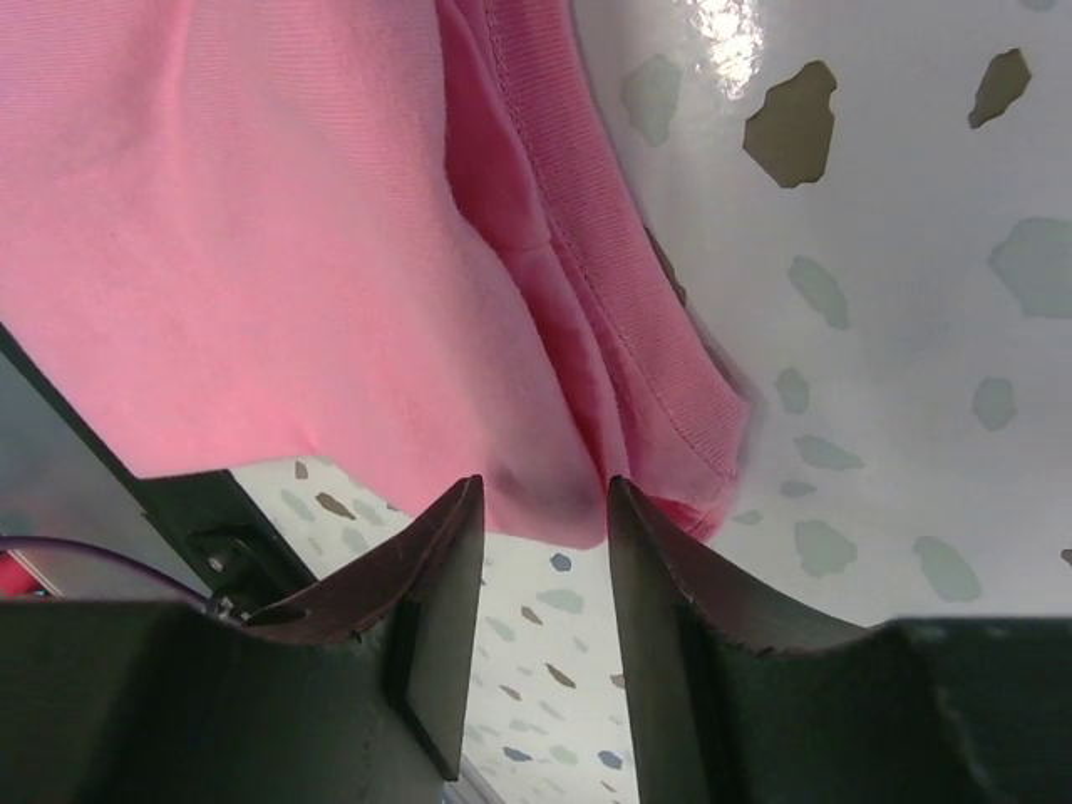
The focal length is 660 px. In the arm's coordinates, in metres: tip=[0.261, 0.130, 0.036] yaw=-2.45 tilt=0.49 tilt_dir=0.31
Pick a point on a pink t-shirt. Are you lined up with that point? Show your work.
Pink t-shirt: pixel (252, 218)
Spot straight below the gripper: (543, 491)
Offset right in the picture ≈ -0.072 m
Offset up in the picture ≈ 0.051 m
Picture right, in the arm's axes = (cos(yaw), sin(yaw)) = (cos(-2.45), sin(-2.45)) = (-0.770, -0.638)
Picture up, in the arm's axes = (-sin(yaw), cos(yaw)) = (0.638, -0.770)
Move = offset right · picture right + offset up · picture up = -0.072 · (-0.770, -0.638) + 0.051 · (0.638, -0.770) = (0.088, 0.007) m
Goal = tip + move = (0.261, 0.130) + (0.088, 0.007) = (0.349, 0.137) m
Length of the move = √(0.088² + 0.007²) = 0.088 m
Lined up (within 0.02 m)? 0.088 ≥ 0.02, so no
